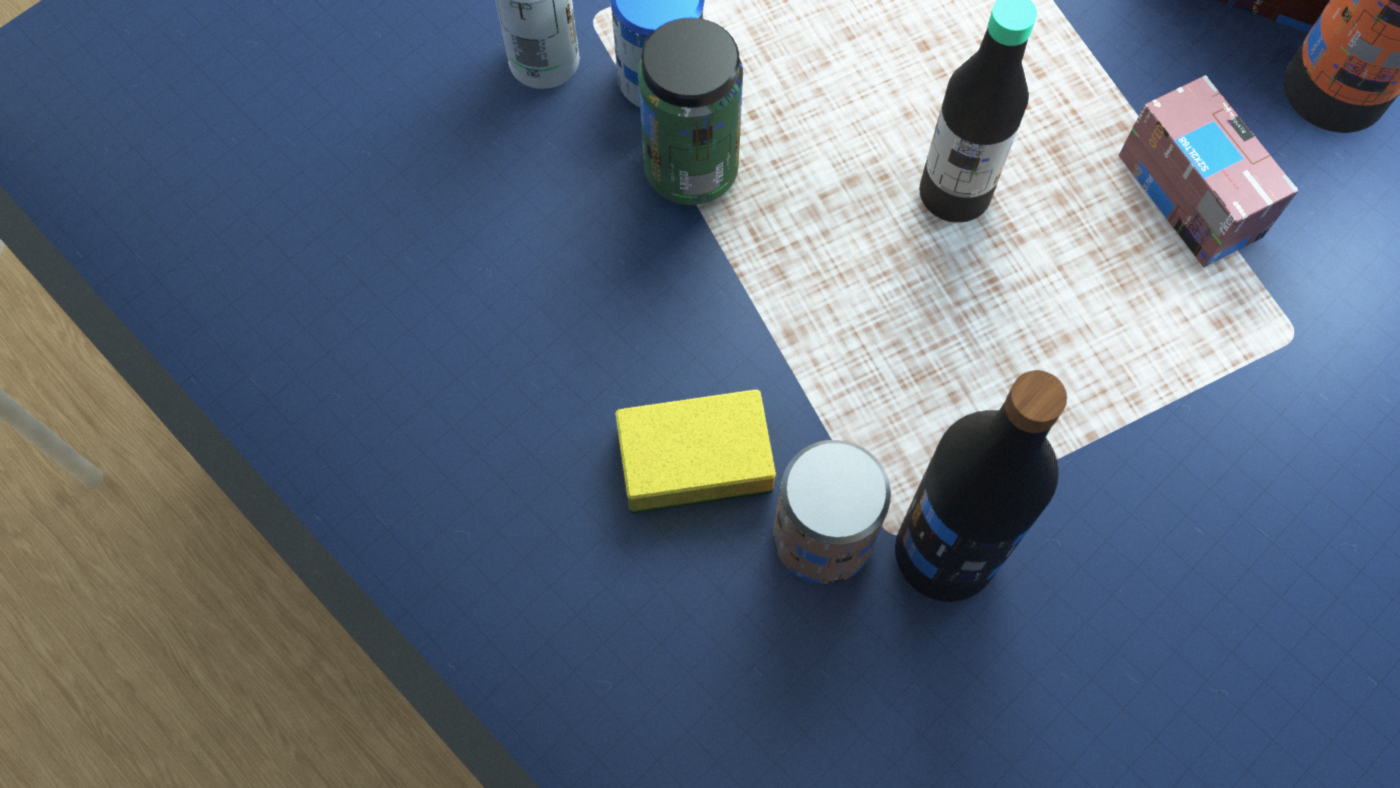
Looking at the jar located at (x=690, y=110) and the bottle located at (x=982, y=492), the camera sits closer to the bottle.
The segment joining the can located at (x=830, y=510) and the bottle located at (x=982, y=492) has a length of 12.9 cm.
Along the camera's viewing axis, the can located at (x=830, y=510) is 91.5 cm out.
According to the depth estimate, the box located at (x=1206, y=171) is 105.7 cm from the camera.
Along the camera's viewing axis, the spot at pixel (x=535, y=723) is 97.0 cm out.
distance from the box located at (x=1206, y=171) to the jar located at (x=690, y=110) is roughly 40.0 cm
